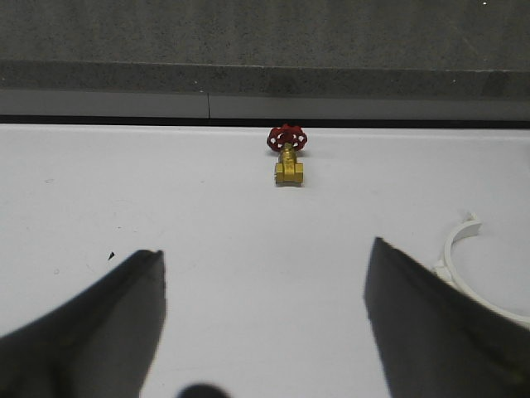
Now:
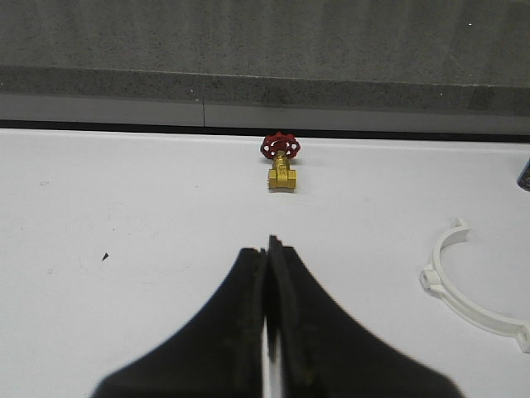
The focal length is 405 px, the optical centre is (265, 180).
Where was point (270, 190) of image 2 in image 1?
[277, 184]
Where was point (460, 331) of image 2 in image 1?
hidden
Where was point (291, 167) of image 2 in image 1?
[299, 159]
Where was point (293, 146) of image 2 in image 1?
[300, 138]
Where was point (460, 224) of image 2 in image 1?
[472, 217]
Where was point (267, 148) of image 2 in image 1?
[273, 140]
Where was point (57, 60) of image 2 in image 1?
[58, 53]
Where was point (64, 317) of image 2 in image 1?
hidden
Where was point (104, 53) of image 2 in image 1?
[106, 45]
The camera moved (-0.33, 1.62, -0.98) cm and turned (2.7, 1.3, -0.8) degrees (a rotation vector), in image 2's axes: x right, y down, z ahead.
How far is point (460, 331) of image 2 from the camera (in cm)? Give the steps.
Match in image 1: hidden, so can't triangulate
Depth ≈ 37.4 cm
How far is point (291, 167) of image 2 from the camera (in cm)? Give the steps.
Match in image 1: (299, 159)
Lens distortion: small
Without the rotation = (299, 159) rotated by (-2.7, -1.3, 0.8) degrees = (290, 179)
Parallax in y = 179 - 167 = 12 px
Pixels from centre = 179 - 180 = -1 px
Depth = (focal length * move down - pixels from centre * move ahead) / parallax = (405 * 1.62 - (-1) * (-0.98)) / 12 = (656.1 - 0.98) / 12 = 655.12 / 12 = 54.6 cm
